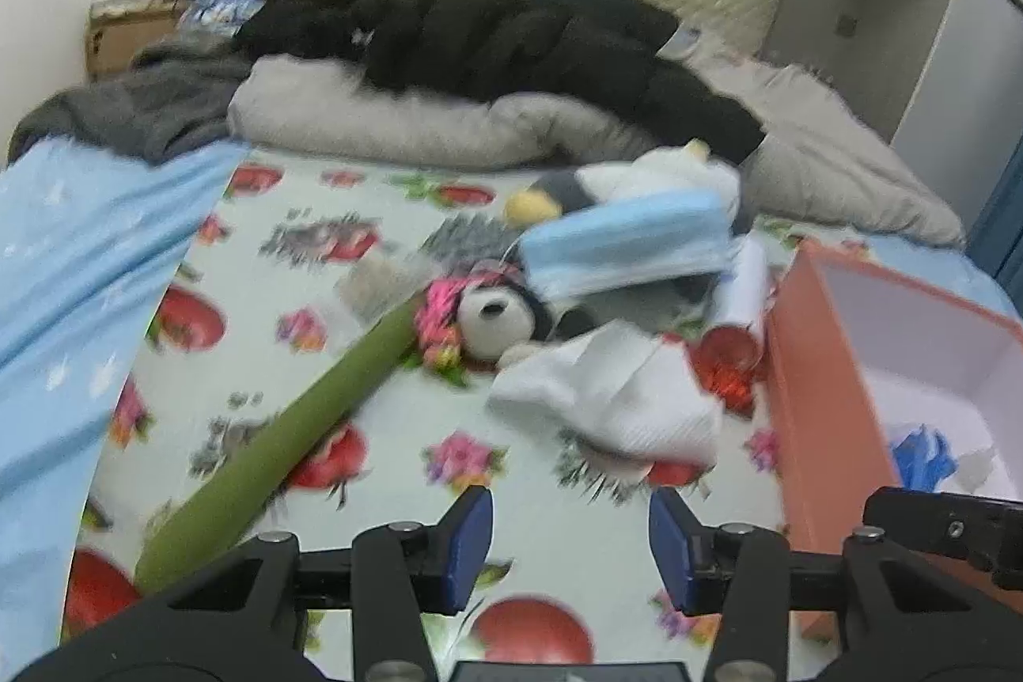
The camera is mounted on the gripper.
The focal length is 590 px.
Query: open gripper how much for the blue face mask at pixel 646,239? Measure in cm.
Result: About 7.2 centimeters, judging by the image.
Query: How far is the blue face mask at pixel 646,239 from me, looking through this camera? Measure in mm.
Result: I'd say 488 millimeters.
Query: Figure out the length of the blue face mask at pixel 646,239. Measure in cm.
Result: That's around 17.9 centimeters.
